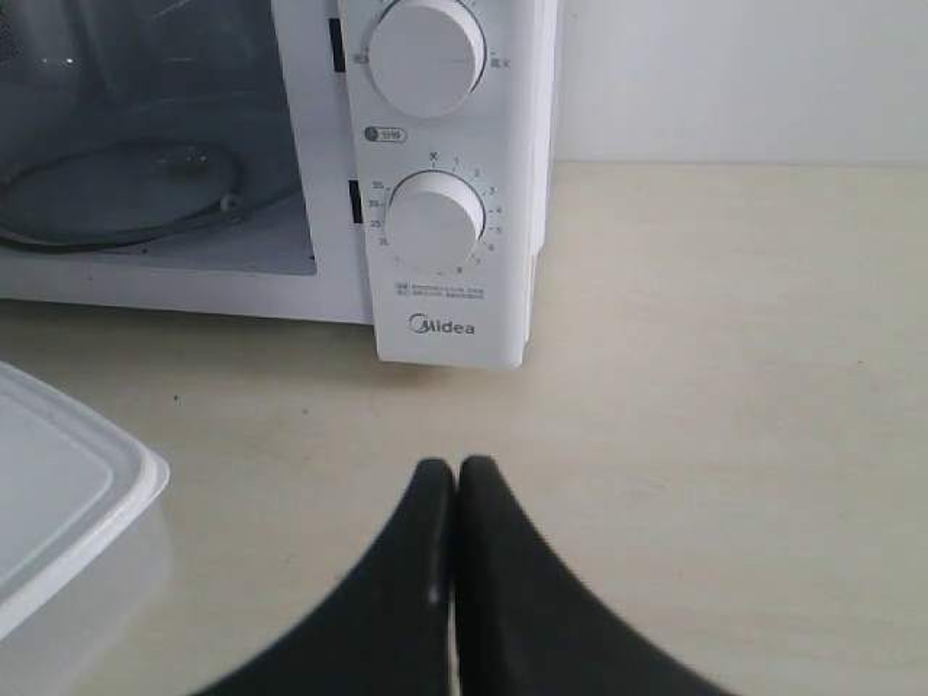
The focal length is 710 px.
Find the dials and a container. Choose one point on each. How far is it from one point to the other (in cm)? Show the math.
Dials: at (437, 218), depth ≈ 31.9 cm
Container: at (58, 508), depth ≈ 27.6 cm
Gap across the image ≈ 18.5 cm
Depth gap = 31.9 - 27.6 = 4.3 cm
Distance = √(gap across the image² + depth gap²) = √(18.5² + 4.3²) = 19.0 cm
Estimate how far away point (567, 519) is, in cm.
32.8
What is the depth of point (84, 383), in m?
0.418
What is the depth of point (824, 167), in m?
0.623
